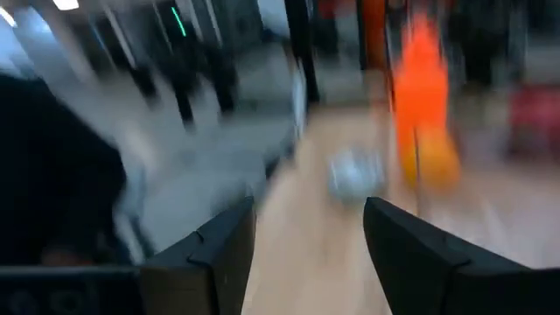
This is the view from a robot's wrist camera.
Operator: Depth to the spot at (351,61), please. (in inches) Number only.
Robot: 102.7
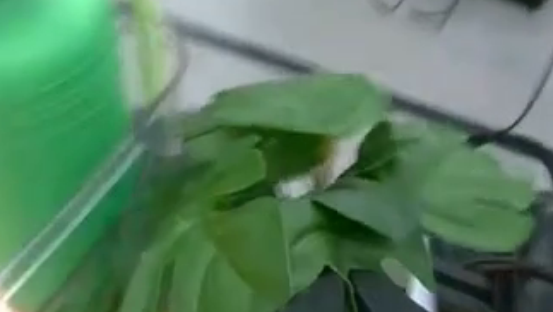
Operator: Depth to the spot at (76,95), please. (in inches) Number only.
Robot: 6.2
